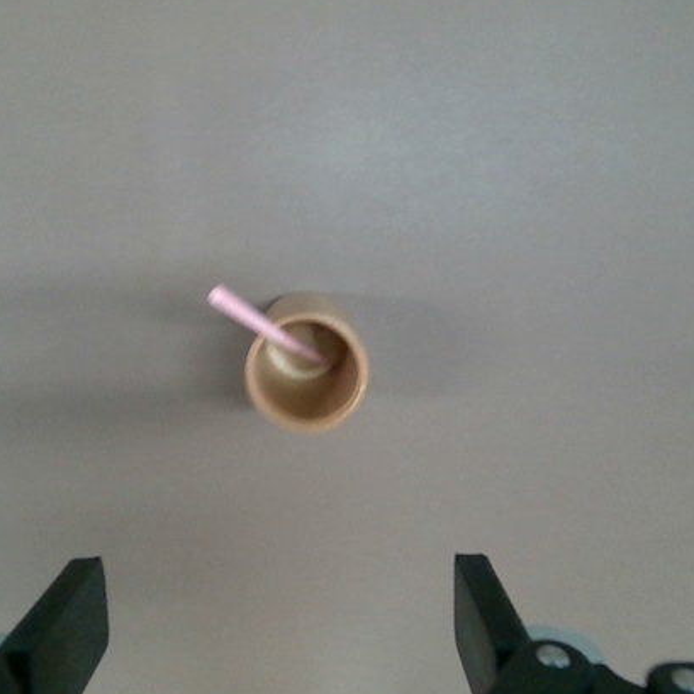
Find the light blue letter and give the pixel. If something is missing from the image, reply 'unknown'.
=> unknown
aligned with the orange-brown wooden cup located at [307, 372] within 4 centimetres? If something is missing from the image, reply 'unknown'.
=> Yes.
